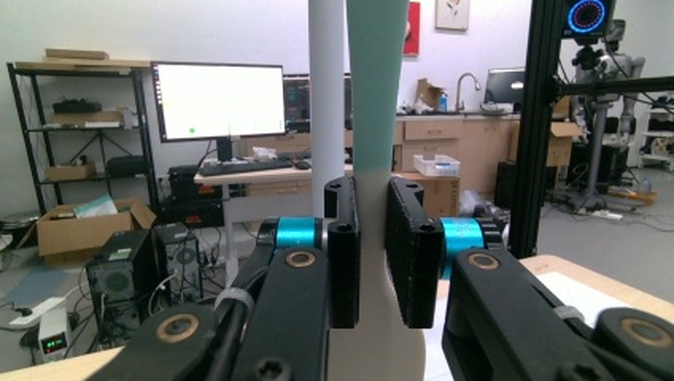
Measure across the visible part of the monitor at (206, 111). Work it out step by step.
Actual size ≈ 59.9 cm
Edges: (158, 111), (283, 111)
Apparent size = 283 − 158 = 125 px
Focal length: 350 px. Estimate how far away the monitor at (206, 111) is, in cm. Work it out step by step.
Distance = focal length × actual size / apparent size = 350 × 59.9 / 125 = 167.7 cm
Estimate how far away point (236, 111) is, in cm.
172.8
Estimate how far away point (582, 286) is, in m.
0.562
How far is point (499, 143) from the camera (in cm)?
329.6
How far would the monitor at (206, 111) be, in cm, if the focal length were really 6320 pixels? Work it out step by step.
Distance = focal length × actual size / apparent size = 6320 × 59.9 / 125 = 3028.5 cm
